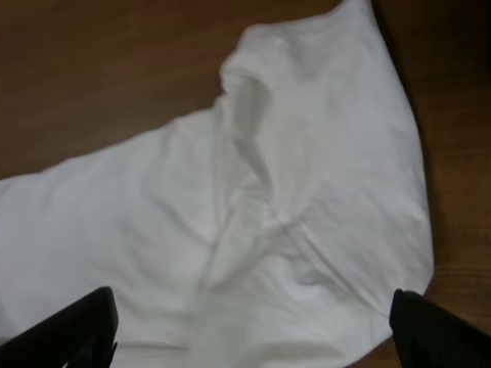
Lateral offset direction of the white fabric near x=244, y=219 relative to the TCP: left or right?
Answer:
left
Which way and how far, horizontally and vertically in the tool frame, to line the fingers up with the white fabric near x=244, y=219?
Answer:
1.3cm to the left, then 6.2cm down
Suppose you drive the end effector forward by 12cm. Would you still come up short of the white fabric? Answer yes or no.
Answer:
yes
